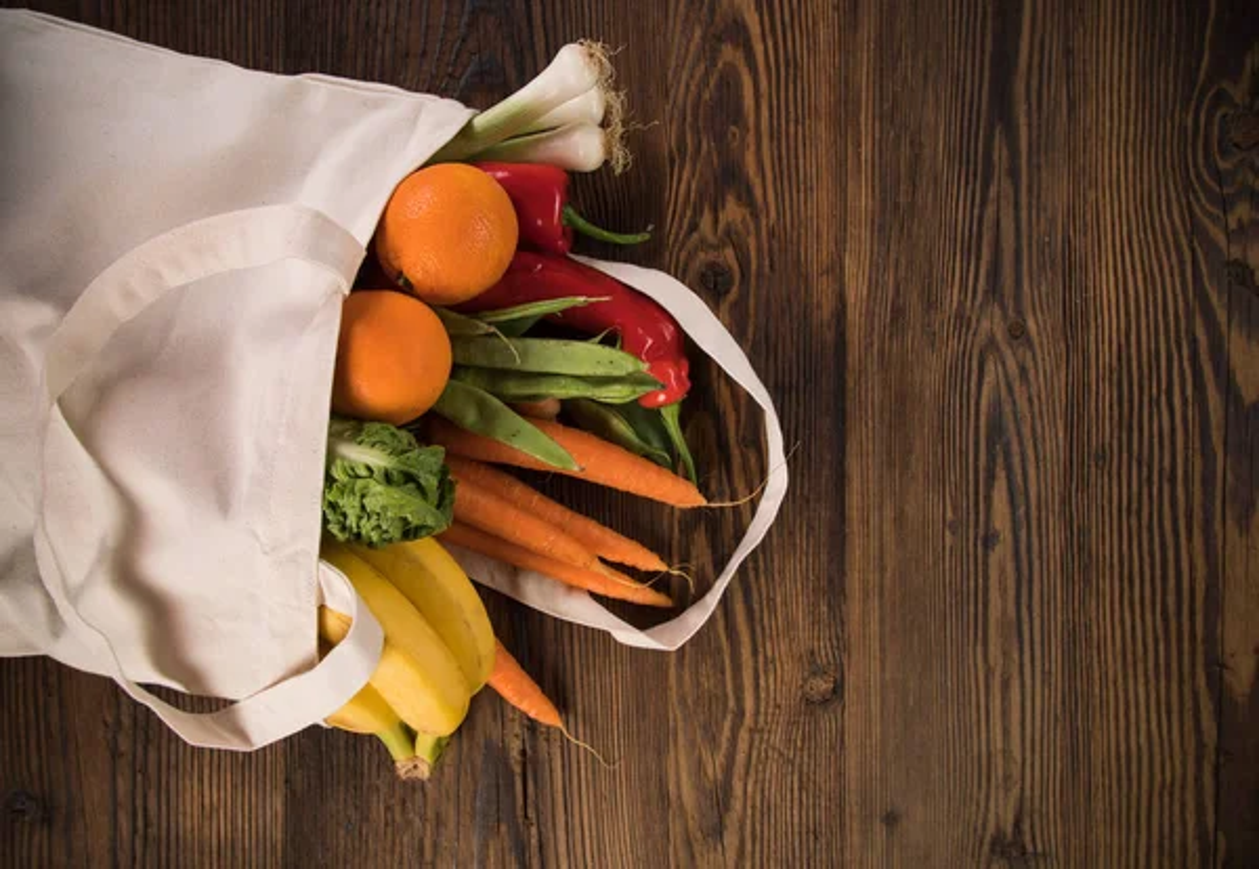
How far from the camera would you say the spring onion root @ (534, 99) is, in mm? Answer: Around 740mm.
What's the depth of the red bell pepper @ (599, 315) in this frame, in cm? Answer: Around 77.1cm.
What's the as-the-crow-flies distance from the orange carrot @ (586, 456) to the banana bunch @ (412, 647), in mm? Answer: Around 154mm.
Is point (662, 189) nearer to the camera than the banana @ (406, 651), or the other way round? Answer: The banana @ (406, 651).
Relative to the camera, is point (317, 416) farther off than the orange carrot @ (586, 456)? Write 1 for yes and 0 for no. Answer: 0
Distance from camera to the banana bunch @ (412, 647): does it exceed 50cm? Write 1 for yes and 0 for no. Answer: 1
